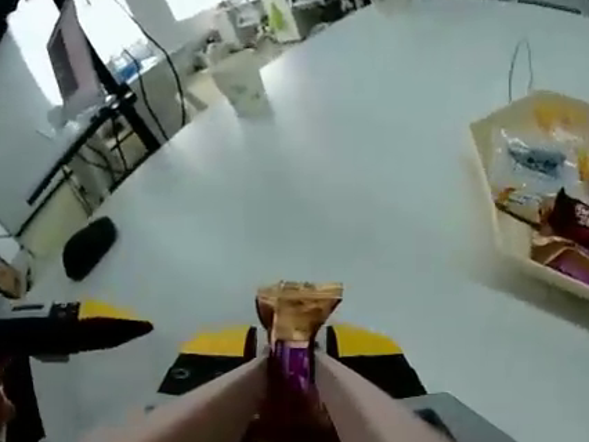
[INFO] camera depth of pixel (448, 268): 16.5 centimetres.
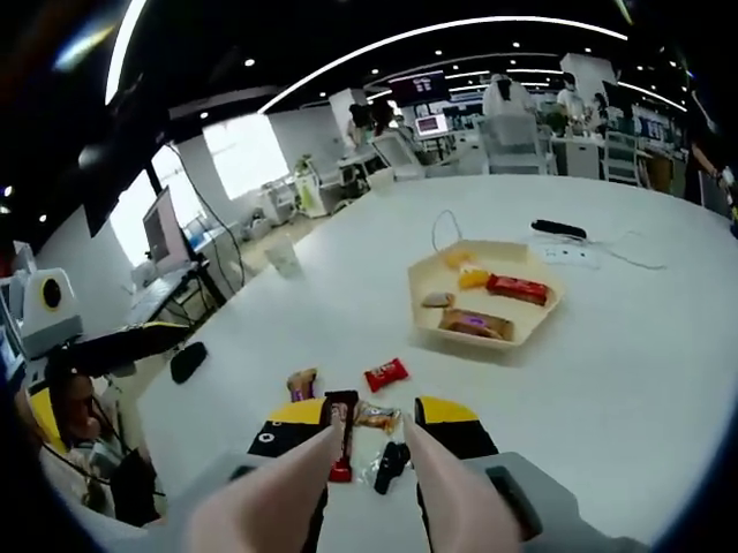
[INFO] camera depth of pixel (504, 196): 57.0 centimetres.
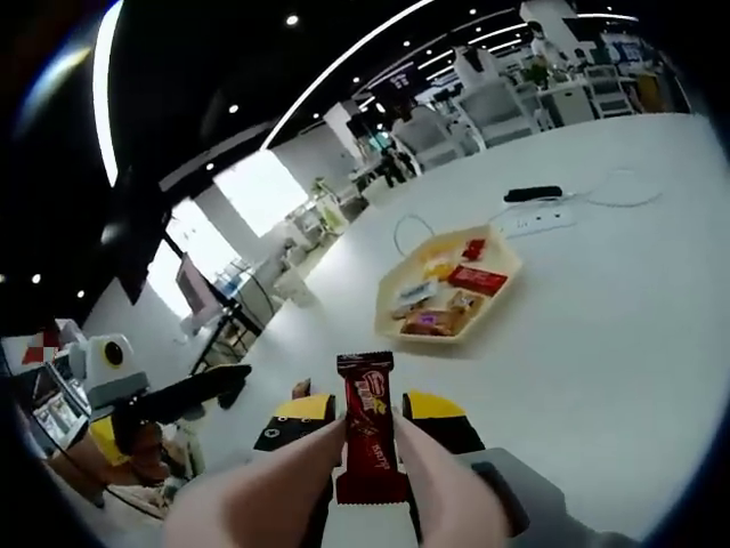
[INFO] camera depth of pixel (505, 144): 64.2 centimetres.
